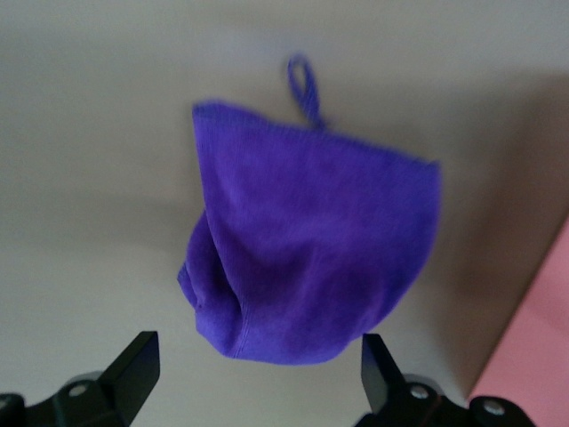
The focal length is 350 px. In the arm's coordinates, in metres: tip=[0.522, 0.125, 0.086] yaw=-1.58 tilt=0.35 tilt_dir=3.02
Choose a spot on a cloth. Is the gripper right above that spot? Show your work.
Cloth: pixel (313, 236)
Where the gripper would land: (270, 283)
Error right in the image ≈ 0.026 m
Error up in the image ≈ 0.021 m
Image right, in the arm's axes = (cos(yaw), sin(yaw)) = (cos(-1.58), sin(-1.58)) = (-0.009, -1.000)
Image up, in the arm's axes = (-sin(yaw), cos(yaw)) = (1.000, -0.009)
Move = error right * image right + error up * image up = 0.026 * (-0.009, -1.000) + 0.021 * (1.000, -0.009) = (0.021, -0.026) m
New position = tip + move = (0.522, 0.125) + (0.021, -0.026) = (0.543, 0.099) m
Distance to move = sqrt(0.021^2 + (-0.026)^2) = 0.033 m
Lined up (within 0.02 m)? 0.033 >= 0.02, so no
